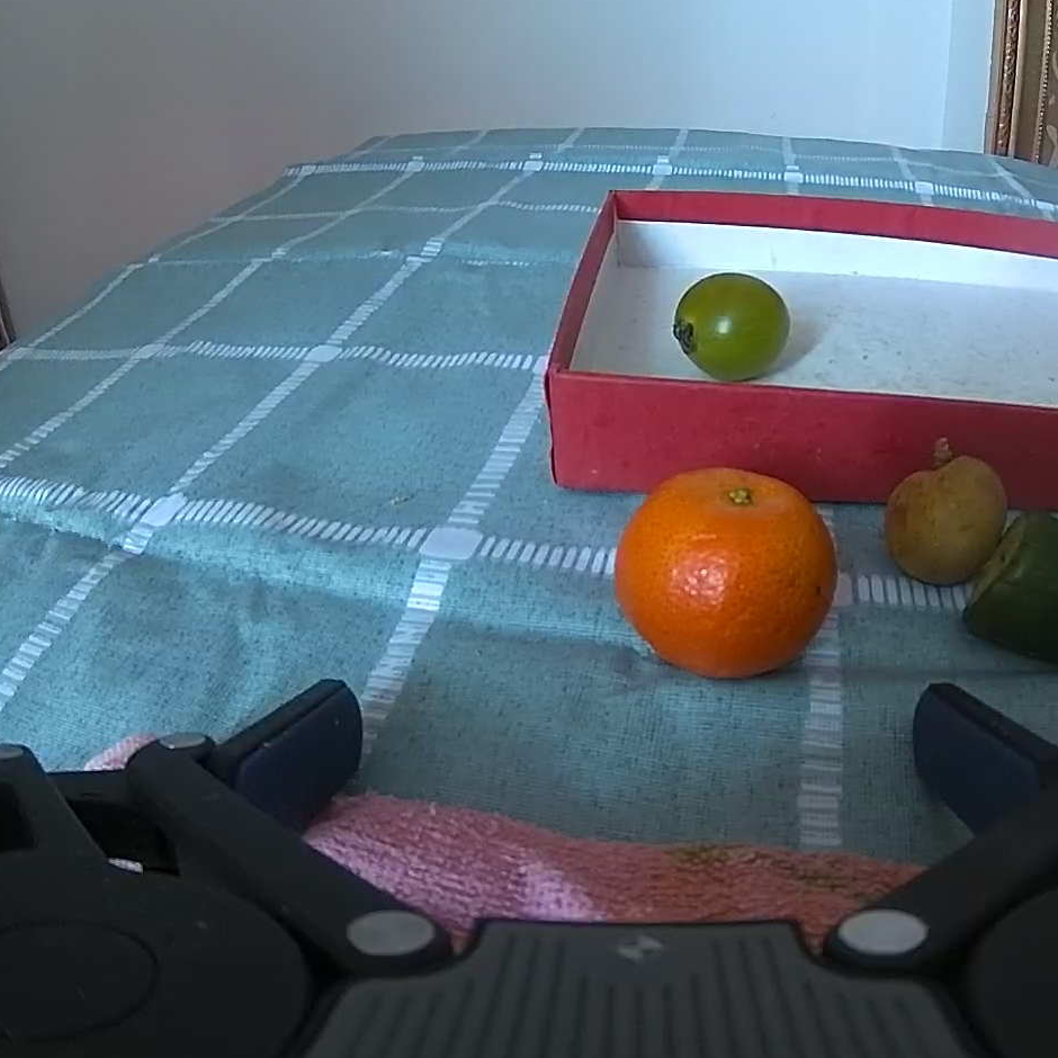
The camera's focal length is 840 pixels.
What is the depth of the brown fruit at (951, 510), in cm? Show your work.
True size ≈ 3.2 cm
Opposite edges: (900, 571), (989, 466)
Size in pixels = √((989 − 900)² + (571 − 466)²) = 138 px
Distance = focal length × true size ÷ size in pixels = 840 × 3.2 ÷ 138 = 19.5 cm
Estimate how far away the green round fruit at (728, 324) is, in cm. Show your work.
True size ≈ 3.7 cm
Opposite edges: (682, 293), (779, 358)
Size in pixels = √((779 − 682)² + (358 − 293)²) = 117 px
Distance = focal length × true size ÷ size in pixels = 840 × 3.7 ÷ 117 = 26.6 cm
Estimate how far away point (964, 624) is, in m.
0.179
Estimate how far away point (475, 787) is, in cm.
14.4
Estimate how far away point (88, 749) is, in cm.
14.1
